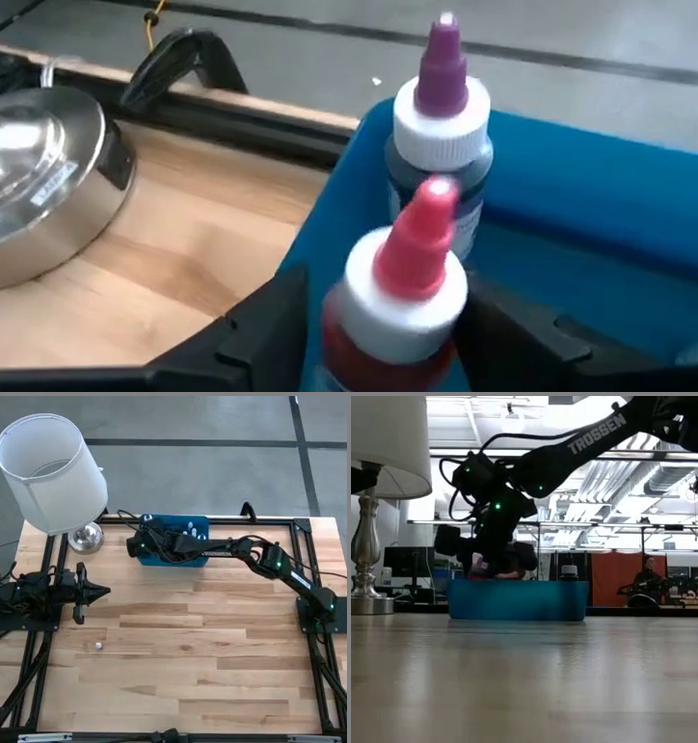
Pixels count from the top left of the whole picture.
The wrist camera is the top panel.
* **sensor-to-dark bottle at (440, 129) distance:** 4.5 inches
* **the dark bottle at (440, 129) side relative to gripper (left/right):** right
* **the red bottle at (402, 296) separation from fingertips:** 1.2 inches
